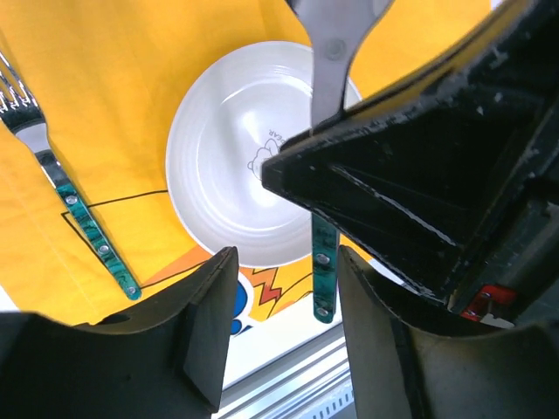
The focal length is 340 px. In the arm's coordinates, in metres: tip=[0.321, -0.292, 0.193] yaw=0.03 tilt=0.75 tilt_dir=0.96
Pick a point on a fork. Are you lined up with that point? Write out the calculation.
Fork: at (22, 117)
Where the gripper would land if it went straight down: (195, 185)
Offset right in the image ~ -0.111 m
Offset up in the image ~ 0.058 m
Image right, in the arm's axes = (cos(yaw), sin(yaw)) = (cos(0.03), sin(0.03)) = (1.000, 0.030)
Image up, in the arm's axes = (-sin(yaw), cos(yaw)) = (-0.030, 1.000)
Move = offset right * image right + offset up * image up = -0.111 * (1.000, 0.030) + 0.058 * (-0.030, 1.000) = (-0.113, 0.055) m
Target = tip + move = (0.321, -0.292) + (-0.113, 0.055) = (0.208, -0.237) m
Distance to move = sqrt((-0.113)**2 + 0.055**2) = 0.126 m
Lined up (within 0.02 m)? 0.126 >= 0.02, so no
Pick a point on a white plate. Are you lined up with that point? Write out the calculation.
White plate: at (247, 104)
Where the gripper would land if it went straight down: (195, 185)
Offset right in the image ~ 0.050 m
Offset up in the image ~ 0.065 m
Image right, in the arm's axes = (cos(yaw), sin(yaw)) = (cos(0.03), sin(0.03)) = (1.000, 0.030)
Image up, in the arm's axes = (-sin(yaw), cos(yaw)) = (-0.030, 1.000)
Move = offset right * image right + offset up * image up = 0.050 * (1.000, 0.030) + 0.065 * (-0.030, 1.000) = (0.048, 0.067) m
Target = tip + move = (0.321, -0.292) + (0.048, 0.067) = (0.369, -0.225) m
Distance to move = sqrt(0.048**2 + 0.067**2) = 0.082 m
Lined up (within 0.02 m)? 0.082 >= 0.02, so no
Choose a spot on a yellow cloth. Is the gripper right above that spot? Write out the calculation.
Yellow cloth: at (109, 67)
Where the gripper would land if it went straight down: (195, 185)
Offset right in the image ~ -0.053 m
Offset up in the image ~ 0.092 m
Image right, in the arm's axes = (cos(yaw), sin(yaw)) = (cos(0.03), sin(0.03)) = (1.000, 0.030)
Image up, in the arm's axes = (-sin(yaw), cos(yaw)) = (-0.030, 1.000)
Move = offset right * image right + offset up * image up = -0.053 * (1.000, 0.030) + 0.092 * (-0.030, 1.000) = (-0.056, 0.090) m
Target = tip + move = (0.321, -0.292) + (-0.056, 0.090) = (0.265, -0.202) m
Distance to move = sqrt((-0.056)**2 + 0.090**2) = 0.106 m
Lined up (within 0.02 m)? 0.106 >= 0.02, so no
